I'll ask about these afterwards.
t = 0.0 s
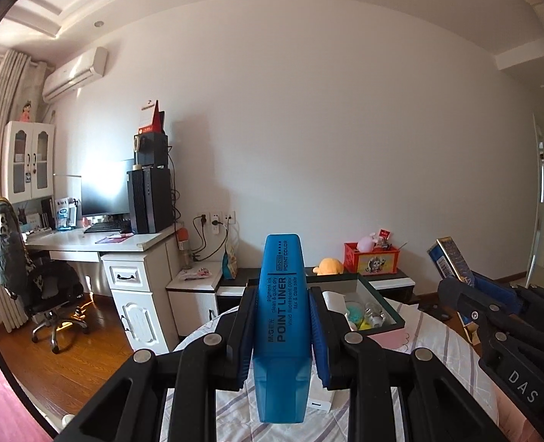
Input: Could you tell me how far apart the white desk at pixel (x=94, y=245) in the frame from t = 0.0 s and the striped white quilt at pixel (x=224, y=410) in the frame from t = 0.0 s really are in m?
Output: Measured point to point, the white desk at pixel (x=94, y=245) in the frame from t = 0.0 s and the striped white quilt at pixel (x=224, y=410) in the frame from t = 0.0 s are 1.190 metres apart.
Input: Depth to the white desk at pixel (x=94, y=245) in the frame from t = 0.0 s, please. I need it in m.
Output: Along the camera's viewing axis, the white desk at pixel (x=94, y=245) in the frame from t = 0.0 s is 1.005 metres out.
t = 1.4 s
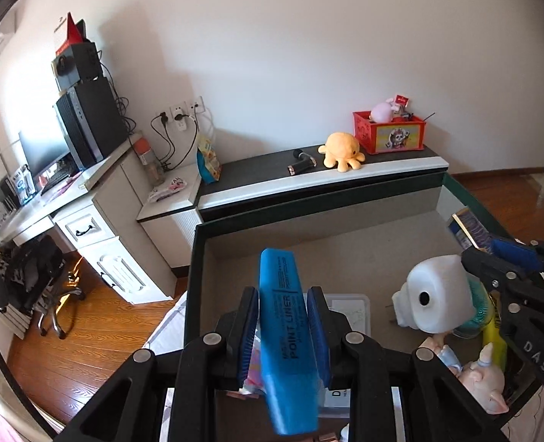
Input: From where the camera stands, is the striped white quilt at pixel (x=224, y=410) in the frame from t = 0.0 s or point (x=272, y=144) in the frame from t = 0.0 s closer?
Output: Between the striped white quilt at pixel (x=224, y=410) in the frame from t = 0.0 s and point (x=272, y=144) in the frame from t = 0.0 s, the one more in the foreground is the striped white quilt at pixel (x=224, y=410) in the frame from t = 0.0 s.
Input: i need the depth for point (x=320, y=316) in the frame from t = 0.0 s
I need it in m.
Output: The estimated depth of point (x=320, y=316) in the frame from t = 0.0 s from the camera is 0.091 metres.
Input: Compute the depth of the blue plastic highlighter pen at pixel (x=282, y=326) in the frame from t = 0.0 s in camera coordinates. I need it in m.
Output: The blue plastic highlighter pen at pixel (x=282, y=326) in the frame from t = 0.0 s appears at a camera distance of 0.097 metres.
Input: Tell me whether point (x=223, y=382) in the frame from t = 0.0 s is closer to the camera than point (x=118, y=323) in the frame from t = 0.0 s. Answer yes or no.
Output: Yes
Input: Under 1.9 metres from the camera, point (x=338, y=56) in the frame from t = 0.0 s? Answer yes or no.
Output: Yes
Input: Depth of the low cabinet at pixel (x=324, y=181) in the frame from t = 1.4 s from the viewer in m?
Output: The low cabinet at pixel (x=324, y=181) in the frame from t = 1.4 s sits 0.895 metres from the camera.
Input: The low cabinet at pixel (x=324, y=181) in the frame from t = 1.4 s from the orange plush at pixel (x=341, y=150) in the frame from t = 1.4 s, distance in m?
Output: The direct distance between the low cabinet at pixel (x=324, y=181) in the frame from t = 1.4 s and the orange plush at pixel (x=341, y=150) in the frame from t = 1.4 s works out to 0.161 metres.
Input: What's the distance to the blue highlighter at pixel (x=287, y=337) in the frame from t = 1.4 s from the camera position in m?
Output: The blue highlighter at pixel (x=287, y=337) in the frame from t = 1.4 s appears at a camera distance of 0.092 metres.
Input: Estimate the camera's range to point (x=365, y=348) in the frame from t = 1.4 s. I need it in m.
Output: The photo places point (x=365, y=348) in the frame from t = 1.4 s at a depth of 0.065 metres.
